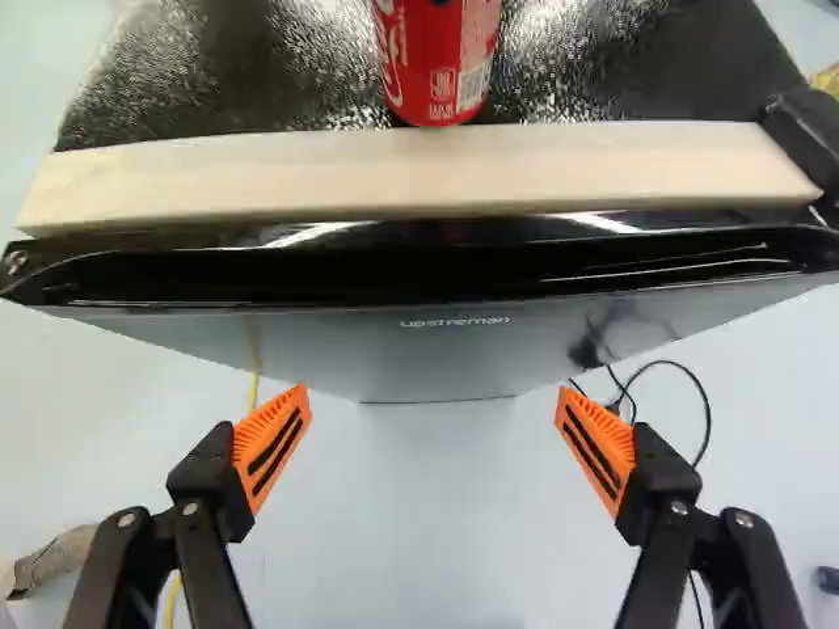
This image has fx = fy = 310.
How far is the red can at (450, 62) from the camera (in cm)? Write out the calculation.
Actual size ≈ 5.5 cm
Edge pixels: (380, 62), (492, 62)
Apparent size = 492 − 380 = 112 px
Distance from the camera = focal length × actual size / apparent size = 310 × 5.5 / 112 = 15.2 cm
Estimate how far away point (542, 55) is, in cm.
19.1
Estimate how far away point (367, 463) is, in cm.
86.9
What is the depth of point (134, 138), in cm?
17.5
